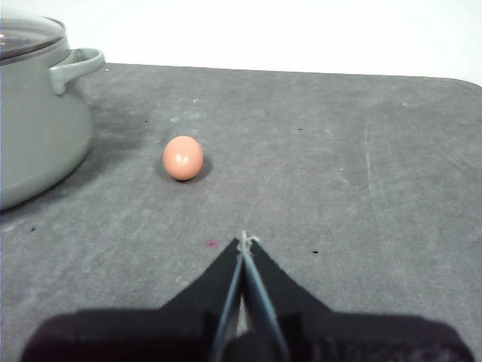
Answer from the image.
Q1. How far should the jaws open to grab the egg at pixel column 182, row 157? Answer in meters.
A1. 0.043 m

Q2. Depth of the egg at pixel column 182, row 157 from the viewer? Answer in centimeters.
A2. 35.0 cm

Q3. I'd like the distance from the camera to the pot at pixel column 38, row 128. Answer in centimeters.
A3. 29.5 cm

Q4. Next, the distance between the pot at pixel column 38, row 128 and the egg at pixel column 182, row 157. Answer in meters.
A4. 0.128 m

